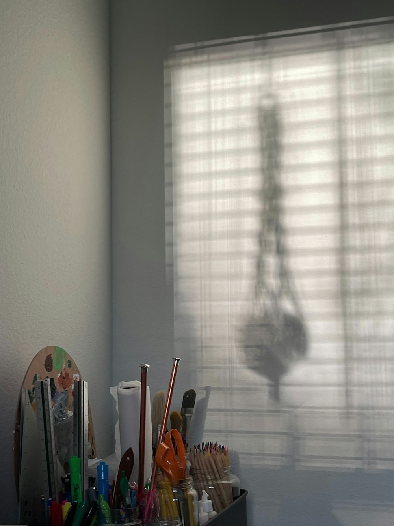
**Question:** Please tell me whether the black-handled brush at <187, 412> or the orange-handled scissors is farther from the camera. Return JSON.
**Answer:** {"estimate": "black-handled brush"}

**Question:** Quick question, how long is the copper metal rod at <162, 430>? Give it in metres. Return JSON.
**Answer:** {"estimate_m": 0.3}

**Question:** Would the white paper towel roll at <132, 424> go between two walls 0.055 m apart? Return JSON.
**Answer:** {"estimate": false}

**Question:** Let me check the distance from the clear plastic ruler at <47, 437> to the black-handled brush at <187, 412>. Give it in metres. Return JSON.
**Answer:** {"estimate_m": 0.5}

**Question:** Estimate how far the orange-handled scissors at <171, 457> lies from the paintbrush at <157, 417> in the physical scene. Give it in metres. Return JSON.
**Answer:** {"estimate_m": 0.2}

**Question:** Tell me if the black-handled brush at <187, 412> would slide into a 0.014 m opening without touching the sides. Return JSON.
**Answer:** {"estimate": false}

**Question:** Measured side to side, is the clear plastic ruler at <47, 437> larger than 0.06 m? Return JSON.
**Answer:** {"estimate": false}

